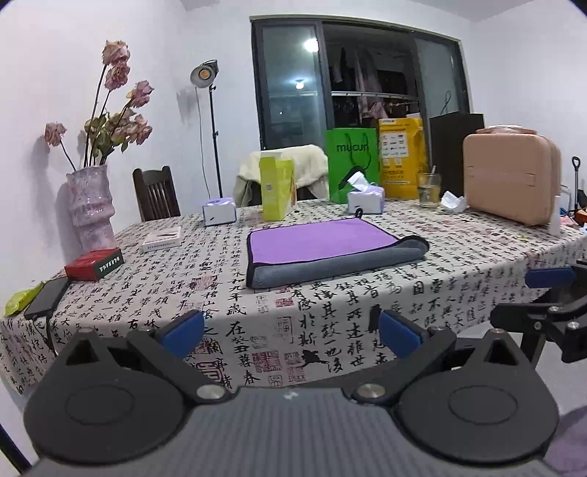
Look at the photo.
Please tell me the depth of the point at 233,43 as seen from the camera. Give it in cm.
About 189 centimetres.
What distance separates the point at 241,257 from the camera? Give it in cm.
About 51 centimetres.
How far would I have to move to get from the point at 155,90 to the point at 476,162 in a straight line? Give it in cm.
About 162 centimetres.
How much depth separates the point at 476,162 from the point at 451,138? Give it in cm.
About 16 centimetres.
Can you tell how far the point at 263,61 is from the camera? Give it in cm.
About 208 centimetres.
